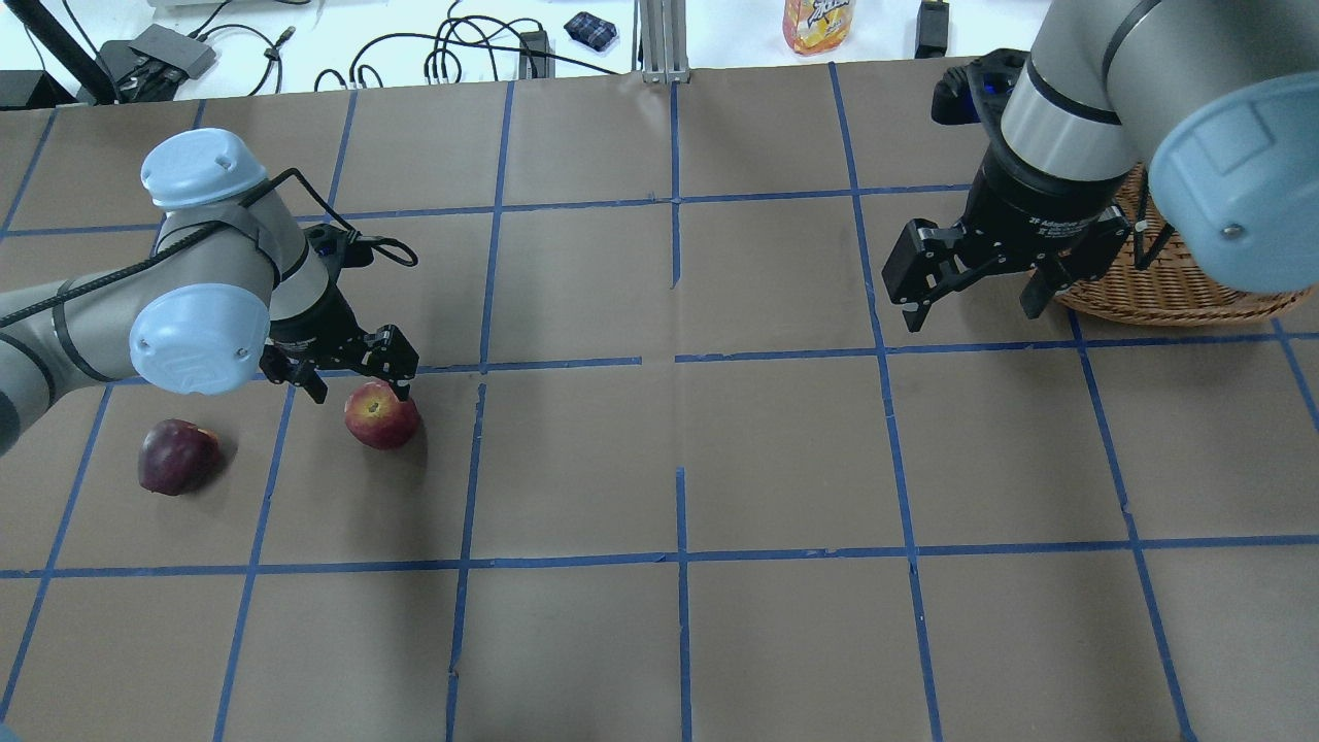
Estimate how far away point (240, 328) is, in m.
0.477
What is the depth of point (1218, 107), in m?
0.248
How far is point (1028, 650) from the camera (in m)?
0.729
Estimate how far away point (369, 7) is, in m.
1.295
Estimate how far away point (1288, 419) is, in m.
0.813
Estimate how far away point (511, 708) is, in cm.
73.6
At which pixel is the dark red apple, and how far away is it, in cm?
(175, 457), 79.7 cm
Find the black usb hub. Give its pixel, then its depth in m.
(166, 47), 1.235 m
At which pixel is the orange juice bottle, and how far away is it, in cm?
(808, 25), 114.6 cm
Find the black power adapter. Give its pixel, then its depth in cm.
(931, 25), 115.8 cm
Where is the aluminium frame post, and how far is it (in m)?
(662, 23), 0.975 m
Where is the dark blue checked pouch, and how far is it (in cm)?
(595, 32), 120.8 cm
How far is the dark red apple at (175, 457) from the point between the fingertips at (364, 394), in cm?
22.7
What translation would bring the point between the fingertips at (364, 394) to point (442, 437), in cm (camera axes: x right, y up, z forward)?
6.1, -5.4, 8.0
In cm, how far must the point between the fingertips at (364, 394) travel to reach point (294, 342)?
14.5
